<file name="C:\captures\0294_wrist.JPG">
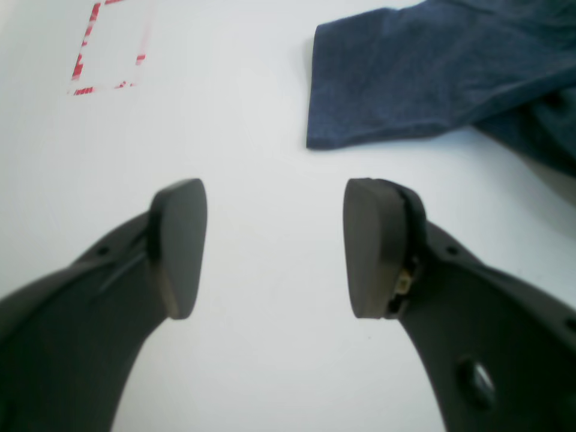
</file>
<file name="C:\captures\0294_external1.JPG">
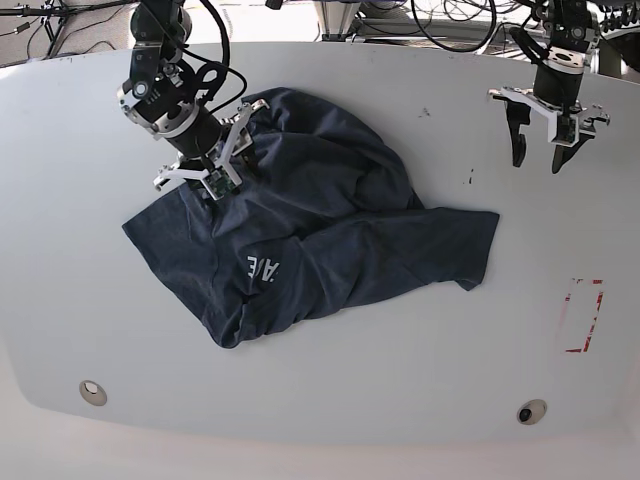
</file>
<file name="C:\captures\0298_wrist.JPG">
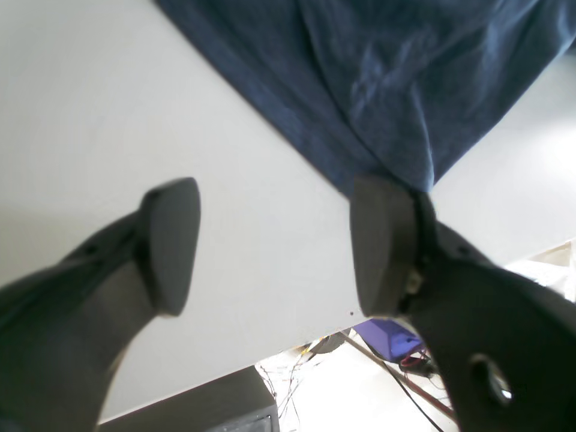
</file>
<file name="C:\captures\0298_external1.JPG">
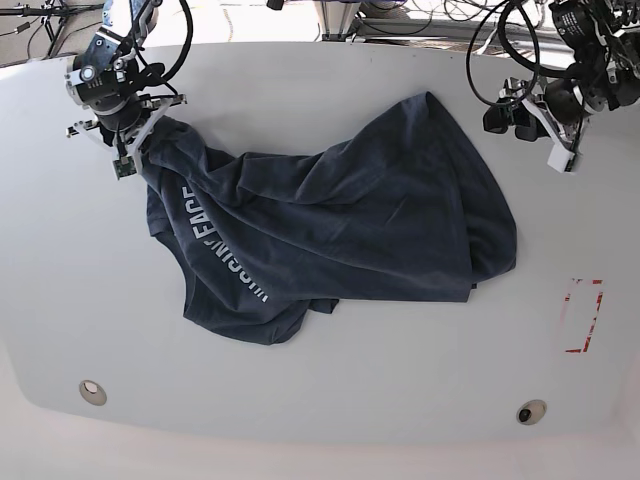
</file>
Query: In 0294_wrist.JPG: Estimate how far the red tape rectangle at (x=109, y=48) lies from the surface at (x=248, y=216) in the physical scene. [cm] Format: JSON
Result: {"answer_cm": 29.3}
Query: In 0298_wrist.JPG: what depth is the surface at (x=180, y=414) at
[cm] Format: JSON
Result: {"answer_cm": 50.8}
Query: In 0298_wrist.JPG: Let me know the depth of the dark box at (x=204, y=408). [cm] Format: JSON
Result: {"answer_cm": 52.2}
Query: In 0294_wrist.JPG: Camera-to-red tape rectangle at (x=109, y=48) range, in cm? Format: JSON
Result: {"answer_cm": 37.2}
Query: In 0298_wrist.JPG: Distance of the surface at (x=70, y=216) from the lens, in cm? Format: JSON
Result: {"answer_cm": 14.8}
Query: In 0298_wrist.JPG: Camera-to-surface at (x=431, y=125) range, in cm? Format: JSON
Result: {"answer_cm": 22.1}
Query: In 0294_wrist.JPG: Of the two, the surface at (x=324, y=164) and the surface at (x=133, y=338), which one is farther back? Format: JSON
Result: {"answer": "surface at (x=324, y=164)"}
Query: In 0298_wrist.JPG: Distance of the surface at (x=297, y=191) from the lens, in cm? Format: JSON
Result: {"answer_cm": 19.1}
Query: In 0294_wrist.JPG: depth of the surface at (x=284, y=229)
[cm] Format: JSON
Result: {"answer_cm": 23.0}
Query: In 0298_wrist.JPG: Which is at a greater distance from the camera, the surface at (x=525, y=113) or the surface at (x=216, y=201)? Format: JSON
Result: {"answer": "surface at (x=525, y=113)"}
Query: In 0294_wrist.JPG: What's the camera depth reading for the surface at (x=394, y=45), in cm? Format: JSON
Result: {"answer_cm": 26.6}
